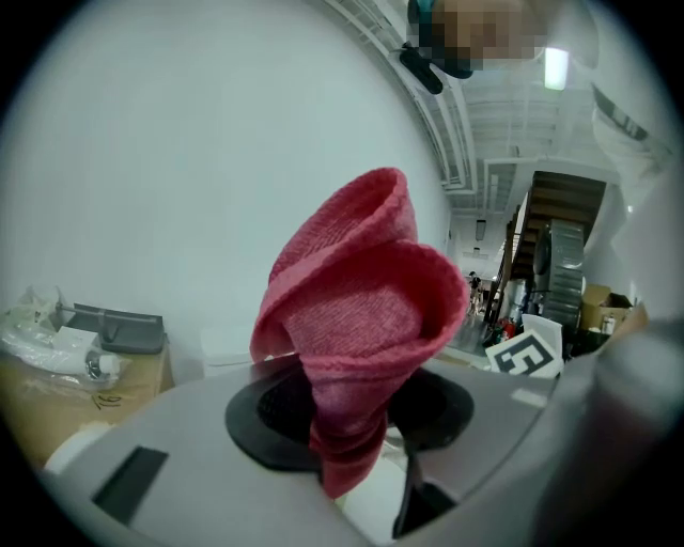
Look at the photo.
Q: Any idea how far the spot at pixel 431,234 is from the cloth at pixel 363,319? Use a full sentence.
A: The segment joining the spot at pixel 431,234 and the cloth at pixel 363,319 has a length of 2292 millimeters.
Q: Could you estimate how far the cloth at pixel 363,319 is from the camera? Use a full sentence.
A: The camera is separated from the cloth at pixel 363,319 by 68 millimeters.
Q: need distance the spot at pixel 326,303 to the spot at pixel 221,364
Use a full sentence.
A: The Euclidean distance from the spot at pixel 326,303 to the spot at pixel 221,364 measures 344 millimeters.
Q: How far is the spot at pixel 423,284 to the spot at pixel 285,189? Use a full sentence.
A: Taking depth into account, the spot at pixel 423,284 and the spot at pixel 285,189 are 620 millimeters apart.
